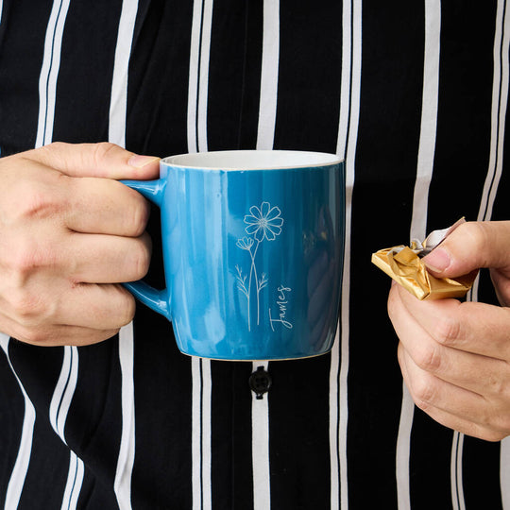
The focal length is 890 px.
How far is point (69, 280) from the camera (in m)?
0.418
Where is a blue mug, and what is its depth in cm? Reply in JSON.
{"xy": [249, 252], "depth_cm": 39.0}
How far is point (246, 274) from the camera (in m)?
0.393
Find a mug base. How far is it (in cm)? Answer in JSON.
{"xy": [256, 359], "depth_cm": 40.8}
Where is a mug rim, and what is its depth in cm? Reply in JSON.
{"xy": [257, 164], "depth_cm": 45.2}
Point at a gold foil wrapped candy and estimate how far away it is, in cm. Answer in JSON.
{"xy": [417, 271], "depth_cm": 38.4}
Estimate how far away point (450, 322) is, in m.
0.400
